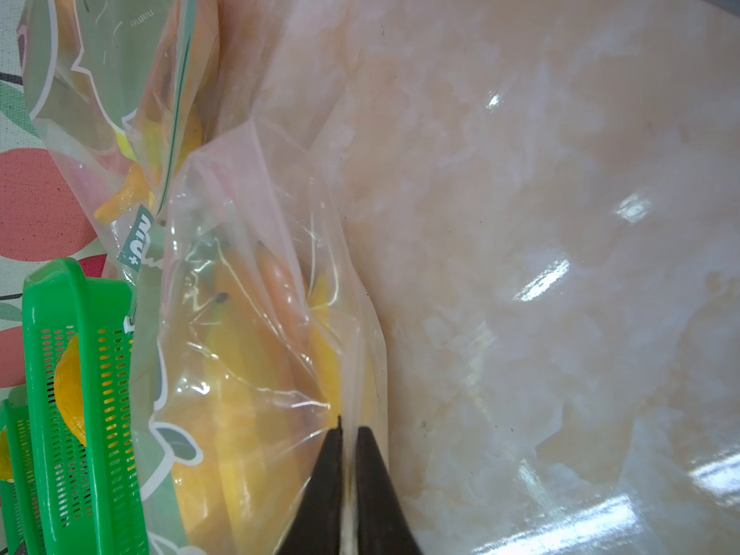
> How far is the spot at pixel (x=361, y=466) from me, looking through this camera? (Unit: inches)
3.1
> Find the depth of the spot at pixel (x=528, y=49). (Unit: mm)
150
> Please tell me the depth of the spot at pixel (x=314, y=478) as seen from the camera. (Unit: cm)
7.4
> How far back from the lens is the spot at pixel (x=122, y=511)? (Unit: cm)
26.4
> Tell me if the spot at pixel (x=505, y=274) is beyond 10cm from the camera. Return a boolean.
true
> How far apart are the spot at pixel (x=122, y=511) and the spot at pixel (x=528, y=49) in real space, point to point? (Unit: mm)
429
